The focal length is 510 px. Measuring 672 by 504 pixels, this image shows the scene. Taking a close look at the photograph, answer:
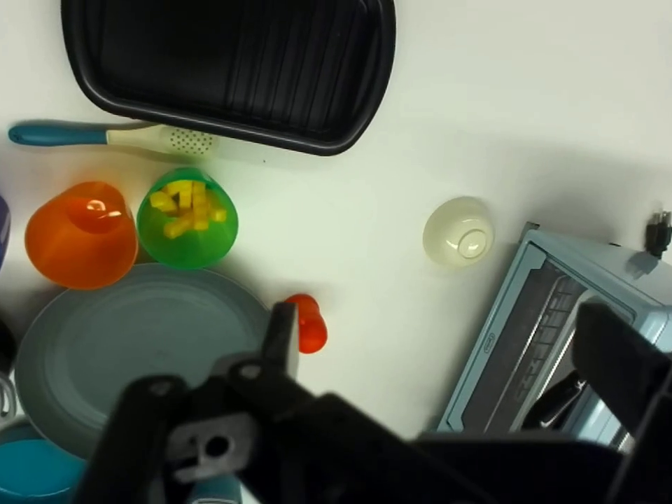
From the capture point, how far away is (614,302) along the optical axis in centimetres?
46.7

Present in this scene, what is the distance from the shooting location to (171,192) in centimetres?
44.3

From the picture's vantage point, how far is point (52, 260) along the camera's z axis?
40.4cm

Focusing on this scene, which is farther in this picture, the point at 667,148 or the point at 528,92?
the point at 667,148

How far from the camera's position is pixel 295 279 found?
1.789 feet

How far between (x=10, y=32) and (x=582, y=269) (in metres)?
0.527

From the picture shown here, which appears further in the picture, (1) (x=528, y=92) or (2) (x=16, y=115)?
(1) (x=528, y=92)

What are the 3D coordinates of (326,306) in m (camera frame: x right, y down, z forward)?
(-0.011, 0.061, 0.571)

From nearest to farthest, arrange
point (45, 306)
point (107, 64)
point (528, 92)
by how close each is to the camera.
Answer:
point (107, 64) < point (45, 306) < point (528, 92)

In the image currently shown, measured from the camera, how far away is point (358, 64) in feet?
1.511

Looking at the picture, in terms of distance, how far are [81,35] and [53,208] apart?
134 mm

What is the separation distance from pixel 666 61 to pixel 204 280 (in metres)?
0.536

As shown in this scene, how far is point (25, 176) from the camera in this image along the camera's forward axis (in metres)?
0.431

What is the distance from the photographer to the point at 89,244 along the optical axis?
1.484ft

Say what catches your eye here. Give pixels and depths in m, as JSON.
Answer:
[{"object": "orange cup", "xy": [81, 252], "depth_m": 0.438}, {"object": "perforated utensil", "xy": [66, 134], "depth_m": 0.413}, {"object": "green cup", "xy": [192, 247], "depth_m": 0.444}]

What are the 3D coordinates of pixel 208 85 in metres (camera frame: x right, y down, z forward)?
(-0.109, -0.141, 0.437)

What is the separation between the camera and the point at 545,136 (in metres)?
0.551

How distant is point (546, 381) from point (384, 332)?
18.2cm
